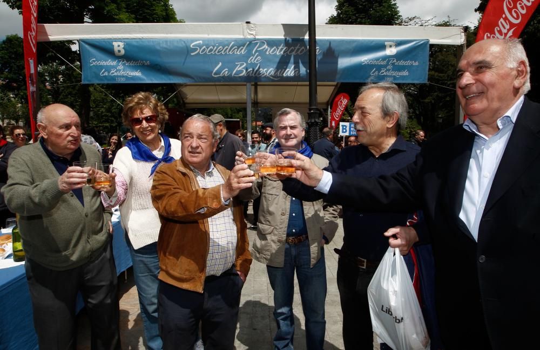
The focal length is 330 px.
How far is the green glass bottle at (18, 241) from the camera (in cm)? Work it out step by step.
Opposite edges: (15, 221), (19, 261)
Physical size ≈ 33.6 cm
Size in the image = √((19 - 15)² + (261 - 221)²) = 40 px
Depth = focal length × physical size / size in the image = 330 × 33.6 / 40 = 277.2 cm
